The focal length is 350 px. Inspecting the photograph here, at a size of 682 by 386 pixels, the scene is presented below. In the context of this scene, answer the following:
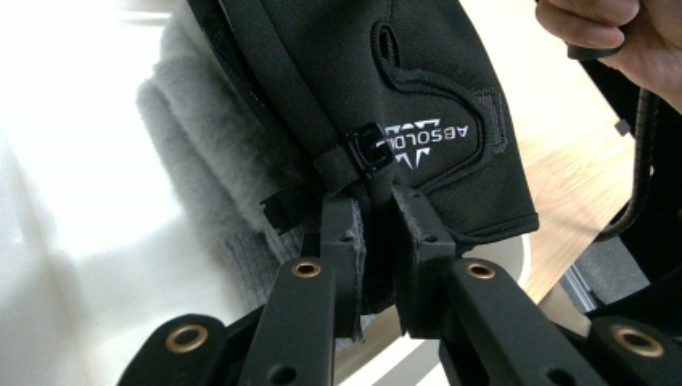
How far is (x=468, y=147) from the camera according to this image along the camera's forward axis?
0.127 metres

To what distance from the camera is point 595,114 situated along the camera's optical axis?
526 millimetres

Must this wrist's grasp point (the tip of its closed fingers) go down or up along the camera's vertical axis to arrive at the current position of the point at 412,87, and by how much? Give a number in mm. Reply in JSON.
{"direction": "up", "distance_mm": 43}

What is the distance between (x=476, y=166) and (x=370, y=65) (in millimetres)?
54

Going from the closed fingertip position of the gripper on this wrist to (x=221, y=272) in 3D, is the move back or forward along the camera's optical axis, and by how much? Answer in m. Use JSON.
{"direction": "forward", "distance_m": 0.081}

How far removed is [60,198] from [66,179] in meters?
0.011

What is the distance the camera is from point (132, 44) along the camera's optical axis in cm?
22.2

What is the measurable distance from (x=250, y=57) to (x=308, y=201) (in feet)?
0.139

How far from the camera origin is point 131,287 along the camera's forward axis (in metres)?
0.172

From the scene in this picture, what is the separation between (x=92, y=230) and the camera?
0.174m

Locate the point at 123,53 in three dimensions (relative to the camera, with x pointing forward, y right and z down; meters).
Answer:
(0.217, -0.137, -0.087)

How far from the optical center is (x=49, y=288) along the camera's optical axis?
0.158 m

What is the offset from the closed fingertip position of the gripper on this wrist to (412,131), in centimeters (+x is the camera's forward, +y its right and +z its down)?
(0.2, 1.4, -2.8)

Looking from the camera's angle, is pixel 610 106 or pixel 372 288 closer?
pixel 372 288

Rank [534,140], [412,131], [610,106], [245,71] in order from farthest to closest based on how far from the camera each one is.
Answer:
1. [610,106]
2. [534,140]
3. [412,131]
4. [245,71]

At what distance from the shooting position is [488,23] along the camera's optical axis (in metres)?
0.478

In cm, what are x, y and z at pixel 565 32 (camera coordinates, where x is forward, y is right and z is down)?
(17.8, 11.5, -8.3)

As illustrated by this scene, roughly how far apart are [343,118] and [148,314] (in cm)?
14.6

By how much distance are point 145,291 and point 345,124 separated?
143 mm

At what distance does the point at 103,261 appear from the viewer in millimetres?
171

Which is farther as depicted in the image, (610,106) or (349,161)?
(610,106)

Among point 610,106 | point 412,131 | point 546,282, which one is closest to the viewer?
point 412,131

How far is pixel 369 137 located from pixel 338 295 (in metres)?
0.043

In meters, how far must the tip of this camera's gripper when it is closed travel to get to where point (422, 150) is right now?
0.028

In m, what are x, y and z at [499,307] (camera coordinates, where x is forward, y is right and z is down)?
(0.060, 0.027, 0.020)

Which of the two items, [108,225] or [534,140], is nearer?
[108,225]

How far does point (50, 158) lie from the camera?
0.178 m
